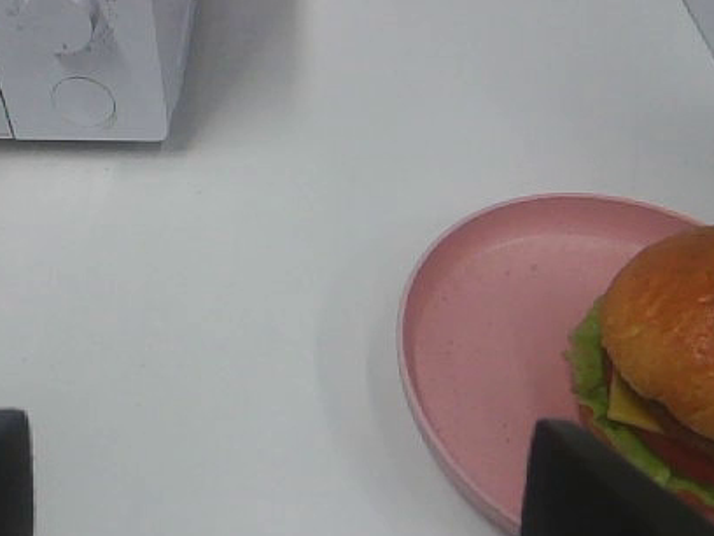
Q: Farther one, point (370, 109) or the pink plate at (496, 342)? Answer in a sentence.
A: It's point (370, 109).
Q: distance from camera to point (422, 97)? Tell me briefly.
A: 57.6 centimeters from the camera.
Q: quick q: point (576, 121) farther from cam than point (443, 503)?
A: yes
